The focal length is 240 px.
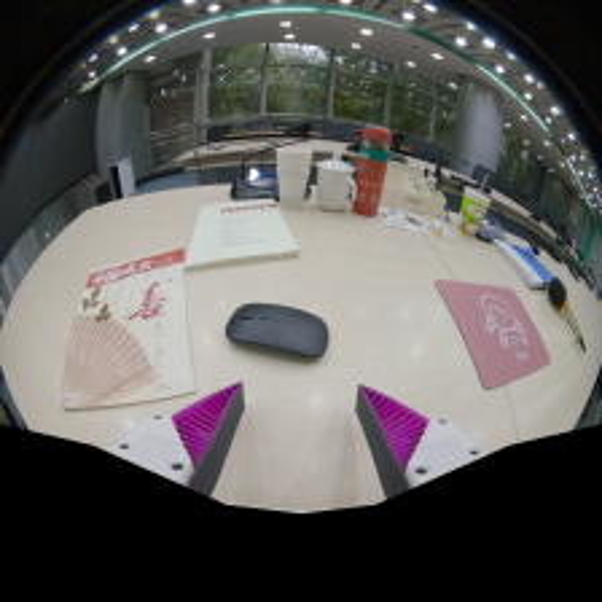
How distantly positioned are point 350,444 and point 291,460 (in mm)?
54

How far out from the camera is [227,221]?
443 millimetres

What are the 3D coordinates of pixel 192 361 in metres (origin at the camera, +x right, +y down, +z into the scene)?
(-0.116, 0.065, 0.225)

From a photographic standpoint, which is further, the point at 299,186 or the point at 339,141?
the point at 339,141

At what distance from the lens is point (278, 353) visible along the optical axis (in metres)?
0.245

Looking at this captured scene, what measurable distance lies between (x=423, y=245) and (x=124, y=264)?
60.4 cm

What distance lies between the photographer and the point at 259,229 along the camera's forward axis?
0.420m

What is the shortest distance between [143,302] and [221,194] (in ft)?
1.453

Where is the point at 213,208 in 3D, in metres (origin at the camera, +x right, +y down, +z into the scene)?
(-0.206, -0.216, 0.497)

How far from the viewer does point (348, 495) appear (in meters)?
0.140

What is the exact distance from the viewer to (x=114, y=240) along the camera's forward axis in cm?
41.8

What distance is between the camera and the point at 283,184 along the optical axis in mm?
478

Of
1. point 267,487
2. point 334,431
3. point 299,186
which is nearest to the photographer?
point 267,487

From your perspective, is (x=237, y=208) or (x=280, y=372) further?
(x=237, y=208)

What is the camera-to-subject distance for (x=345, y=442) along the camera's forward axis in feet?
0.587

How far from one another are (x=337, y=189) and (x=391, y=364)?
39.7 cm

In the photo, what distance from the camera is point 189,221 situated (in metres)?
0.470

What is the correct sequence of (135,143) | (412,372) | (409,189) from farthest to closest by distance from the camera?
1. (135,143)
2. (409,189)
3. (412,372)

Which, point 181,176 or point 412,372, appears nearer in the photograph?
point 412,372

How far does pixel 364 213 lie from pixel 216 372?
1.552 feet

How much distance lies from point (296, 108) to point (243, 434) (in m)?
5.402

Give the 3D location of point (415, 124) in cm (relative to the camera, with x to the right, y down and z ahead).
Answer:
(265.6, -408.9, 378.5)

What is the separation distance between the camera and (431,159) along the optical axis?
8.091 feet
